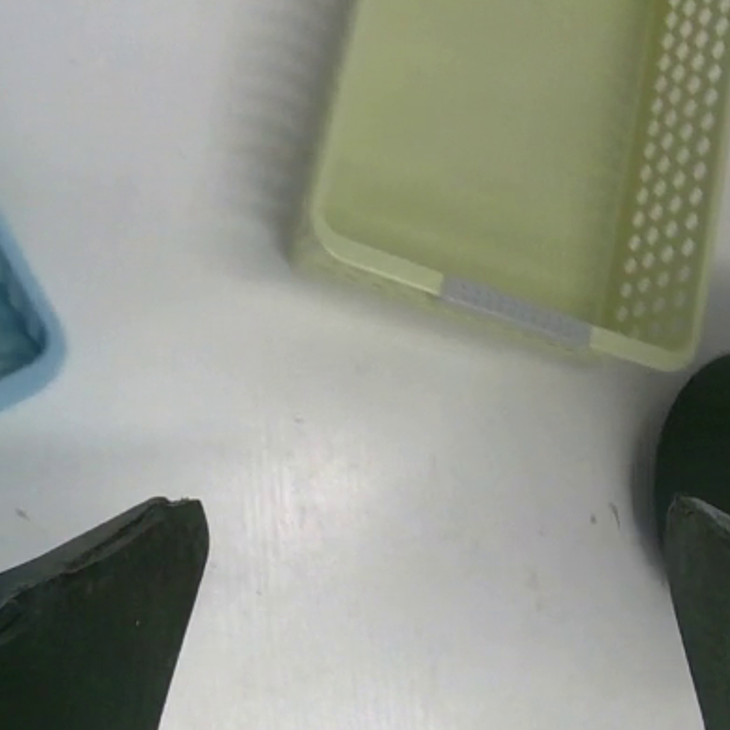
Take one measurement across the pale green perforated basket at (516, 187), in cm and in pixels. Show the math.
Real span ~ 21.0 cm
Edge pixels: (332, 99), (723, 164)
Apparent span = sqrt((723 - 332)**2 + (164 - 99)**2) = 396 px
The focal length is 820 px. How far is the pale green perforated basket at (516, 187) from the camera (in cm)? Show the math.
Distance from the camera = focal length * real span / apparent span = 820 * 21.0 / 396 = 43.5 cm
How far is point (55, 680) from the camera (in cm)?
9.7
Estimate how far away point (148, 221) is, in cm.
39.5
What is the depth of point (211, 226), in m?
0.406
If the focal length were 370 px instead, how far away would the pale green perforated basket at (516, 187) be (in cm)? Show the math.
Distance from the camera = focal length * real span / apparent span = 370 * 21.0 / 396 = 19.6 cm
